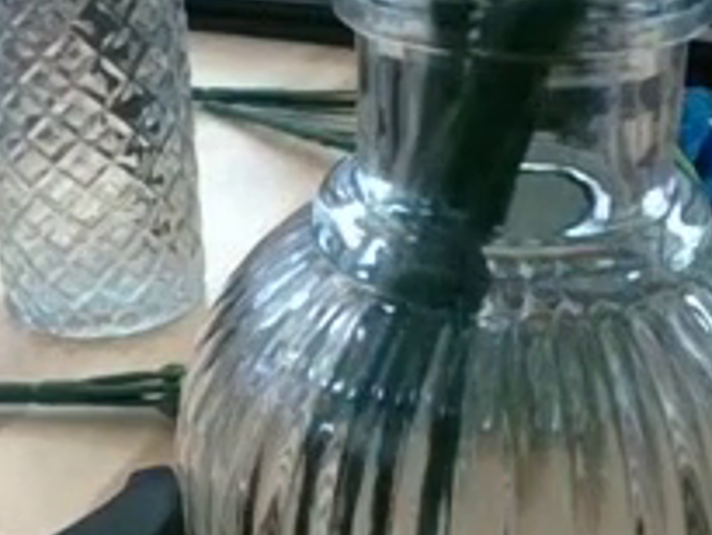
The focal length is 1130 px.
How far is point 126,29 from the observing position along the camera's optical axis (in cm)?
27.0

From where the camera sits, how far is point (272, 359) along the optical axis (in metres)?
0.092

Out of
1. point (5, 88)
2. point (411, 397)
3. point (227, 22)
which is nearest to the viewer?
point (411, 397)

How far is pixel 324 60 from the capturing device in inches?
20.68

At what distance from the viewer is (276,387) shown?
91 millimetres

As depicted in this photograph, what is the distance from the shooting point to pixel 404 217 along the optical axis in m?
0.088

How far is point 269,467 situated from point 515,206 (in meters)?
0.028

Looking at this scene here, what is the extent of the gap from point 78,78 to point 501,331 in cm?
20.5

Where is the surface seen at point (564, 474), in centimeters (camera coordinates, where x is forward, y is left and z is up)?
(8.5, -1.6, -1.6)

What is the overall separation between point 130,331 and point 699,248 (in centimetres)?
21.9

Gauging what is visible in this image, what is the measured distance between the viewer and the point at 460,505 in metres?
0.085

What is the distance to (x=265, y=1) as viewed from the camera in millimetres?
563

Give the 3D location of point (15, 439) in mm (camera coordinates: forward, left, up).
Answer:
(251, 75, -39)

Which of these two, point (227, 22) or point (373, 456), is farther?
point (227, 22)

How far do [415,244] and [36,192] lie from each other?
0.212m

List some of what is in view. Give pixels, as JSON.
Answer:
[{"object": "ribbed glass vase", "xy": [494, 491]}]

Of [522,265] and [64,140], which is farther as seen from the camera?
[64,140]

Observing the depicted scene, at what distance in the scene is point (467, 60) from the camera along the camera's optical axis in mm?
81
